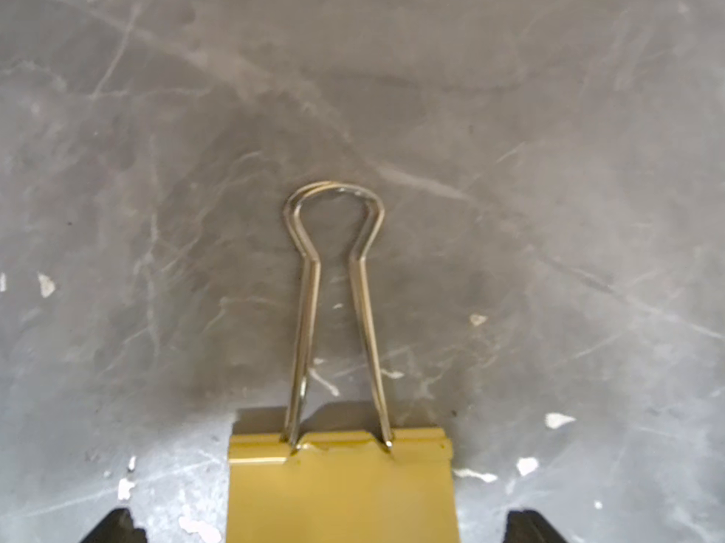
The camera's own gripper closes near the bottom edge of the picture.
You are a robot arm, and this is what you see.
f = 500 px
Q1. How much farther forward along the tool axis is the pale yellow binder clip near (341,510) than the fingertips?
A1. about 13 mm

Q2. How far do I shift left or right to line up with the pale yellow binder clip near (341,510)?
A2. right 5 mm

